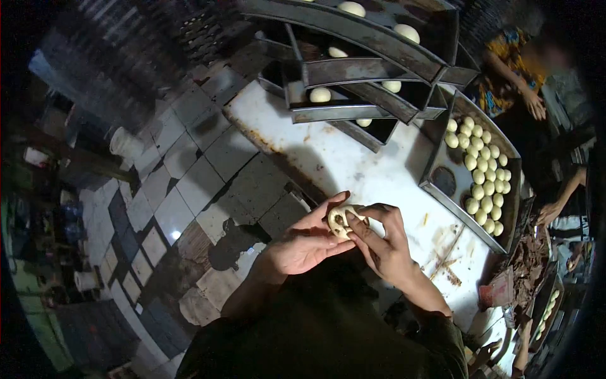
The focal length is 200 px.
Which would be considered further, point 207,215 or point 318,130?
point 207,215

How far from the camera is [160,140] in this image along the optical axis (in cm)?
159.5

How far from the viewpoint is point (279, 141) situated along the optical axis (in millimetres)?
507

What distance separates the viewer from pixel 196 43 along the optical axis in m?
1.509

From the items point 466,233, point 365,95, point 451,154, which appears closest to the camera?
point 365,95

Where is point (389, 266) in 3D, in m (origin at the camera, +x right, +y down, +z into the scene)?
(0.111, 0.094, 0.220)

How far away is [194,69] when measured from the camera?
167.8 centimetres

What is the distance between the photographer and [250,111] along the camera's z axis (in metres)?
0.538

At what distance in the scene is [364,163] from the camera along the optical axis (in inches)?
19.20

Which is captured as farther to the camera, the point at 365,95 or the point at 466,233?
the point at 466,233

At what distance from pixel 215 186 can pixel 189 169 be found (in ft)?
1.072

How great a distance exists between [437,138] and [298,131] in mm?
439

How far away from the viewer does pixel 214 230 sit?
1.380m

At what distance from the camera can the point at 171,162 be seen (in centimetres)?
152.1

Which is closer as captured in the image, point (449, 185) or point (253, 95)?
point (449, 185)

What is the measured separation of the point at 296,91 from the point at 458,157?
527 mm

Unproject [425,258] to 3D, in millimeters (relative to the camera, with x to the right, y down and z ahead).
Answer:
(327, 176, 427)

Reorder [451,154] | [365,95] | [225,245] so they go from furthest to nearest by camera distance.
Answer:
[225,245] > [451,154] > [365,95]

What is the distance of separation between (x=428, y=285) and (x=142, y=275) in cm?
217.5

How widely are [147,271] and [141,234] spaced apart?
14.01 inches

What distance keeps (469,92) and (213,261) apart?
2.029 m

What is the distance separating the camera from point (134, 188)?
59.06 inches

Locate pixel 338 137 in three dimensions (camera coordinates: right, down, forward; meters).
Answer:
(0.095, -0.146, 0.507)
